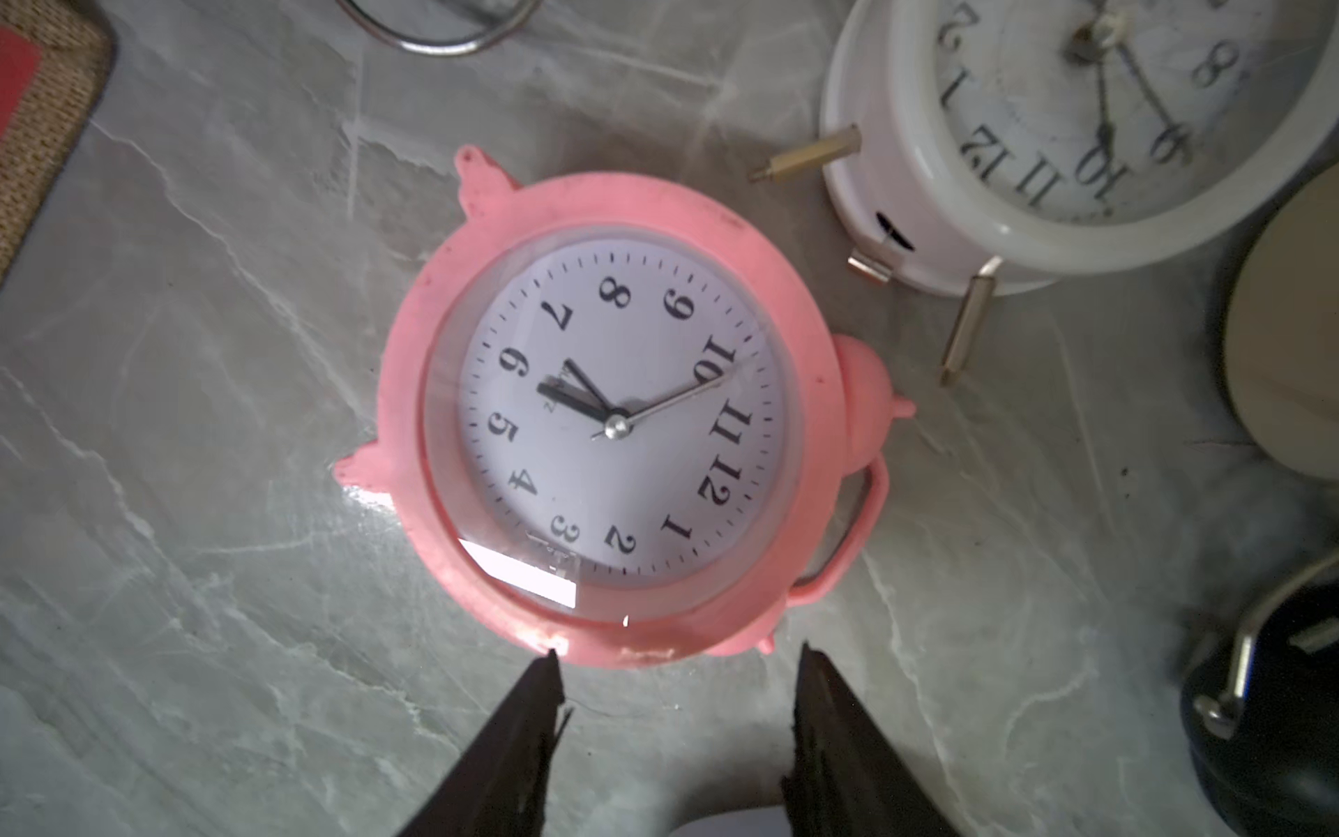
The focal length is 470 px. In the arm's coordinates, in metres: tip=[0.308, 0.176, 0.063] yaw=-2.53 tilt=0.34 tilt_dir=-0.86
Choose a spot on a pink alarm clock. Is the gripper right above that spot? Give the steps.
Pink alarm clock: at (630, 413)
Where the gripper would land: (671, 643)
Error right in the picture ≈ -0.010 m
Error up in the picture ≈ 0.049 m
Picture right, in the arm's axes = (cos(yaw), sin(yaw)) = (cos(-2.53), sin(-2.53)) = (-0.819, -0.574)
Picture up, in the arm's axes = (-sin(yaw), cos(yaw)) = (0.574, -0.819)
Move = error right · picture right + error up · picture up = -0.010 · (-0.819, -0.574) + 0.049 · (0.574, -0.819) = (0.036, -0.034) m
Goal = tip + move = (0.308, 0.176) + (0.036, -0.034) = (0.344, 0.142) m
Length of the move = √(0.036² + (-0.034)²) = 0.050 m
Lined up (within 0.02 m)? 0.050 ≥ 0.02, so no
